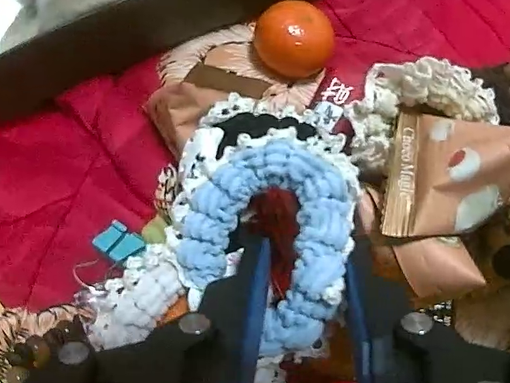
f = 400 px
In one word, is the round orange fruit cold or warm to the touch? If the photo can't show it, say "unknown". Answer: Unknown
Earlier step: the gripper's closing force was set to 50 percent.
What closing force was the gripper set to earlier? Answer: 50 percent
What gripper opening do I need for the loose tangerine located at (294, 36)? Tell me briefly. Answer: Probably around 3.6 cm.
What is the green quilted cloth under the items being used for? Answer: The quilted cloth is red, not green, and the items are lying on it.
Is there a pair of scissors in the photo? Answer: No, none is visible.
